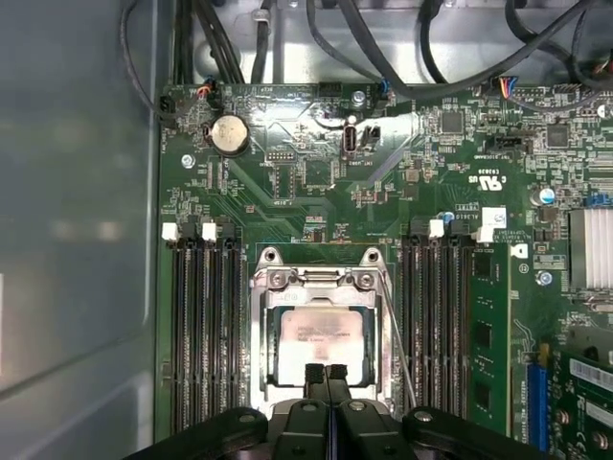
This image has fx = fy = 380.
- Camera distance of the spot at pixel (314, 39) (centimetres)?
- 22.7 centimetres.
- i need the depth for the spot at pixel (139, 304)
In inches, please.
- 7.6 inches.
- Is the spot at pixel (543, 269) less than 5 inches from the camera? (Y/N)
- N.
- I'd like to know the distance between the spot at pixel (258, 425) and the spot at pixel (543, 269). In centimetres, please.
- 17.7 centimetres.
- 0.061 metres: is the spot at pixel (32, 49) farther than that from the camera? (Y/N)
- Y.
